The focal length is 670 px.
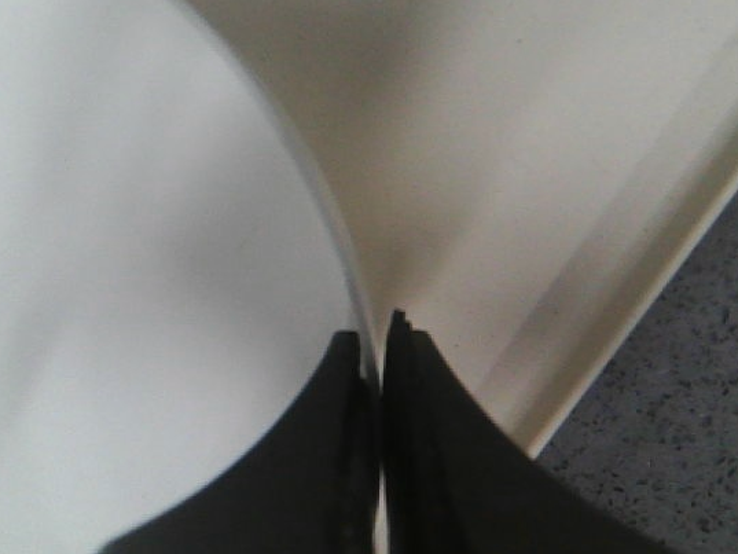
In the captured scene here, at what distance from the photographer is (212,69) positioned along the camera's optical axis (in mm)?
170

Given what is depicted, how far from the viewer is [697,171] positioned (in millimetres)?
161

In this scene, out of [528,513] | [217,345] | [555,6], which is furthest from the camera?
[217,345]

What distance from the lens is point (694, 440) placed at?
178 mm

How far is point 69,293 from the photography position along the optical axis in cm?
18.9

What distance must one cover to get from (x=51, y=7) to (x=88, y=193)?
48 mm

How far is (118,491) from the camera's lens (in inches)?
7.53

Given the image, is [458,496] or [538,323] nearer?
[458,496]

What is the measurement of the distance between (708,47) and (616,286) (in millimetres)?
62

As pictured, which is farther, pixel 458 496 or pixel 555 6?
pixel 555 6

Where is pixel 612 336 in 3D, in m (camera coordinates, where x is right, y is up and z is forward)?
(0.060, -0.015, 0.168)

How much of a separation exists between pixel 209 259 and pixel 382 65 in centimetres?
6.7

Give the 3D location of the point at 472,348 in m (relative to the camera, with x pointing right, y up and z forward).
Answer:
(0.027, -0.019, 0.179)

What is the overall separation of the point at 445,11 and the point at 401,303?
0.245 feet

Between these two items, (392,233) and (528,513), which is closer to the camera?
(528,513)

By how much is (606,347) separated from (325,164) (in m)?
0.085

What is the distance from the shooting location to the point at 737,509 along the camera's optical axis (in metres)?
0.180

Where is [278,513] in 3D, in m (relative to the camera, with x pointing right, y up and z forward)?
(-0.009, -0.022, 0.067)

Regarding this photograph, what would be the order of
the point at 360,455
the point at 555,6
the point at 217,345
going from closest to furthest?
the point at 360,455 < the point at 555,6 < the point at 217,345

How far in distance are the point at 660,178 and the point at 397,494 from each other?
0.109 meters

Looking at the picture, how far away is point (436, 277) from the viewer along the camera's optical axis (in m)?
0.176

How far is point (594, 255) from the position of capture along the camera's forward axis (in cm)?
17.1

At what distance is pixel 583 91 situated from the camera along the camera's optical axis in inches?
6.39
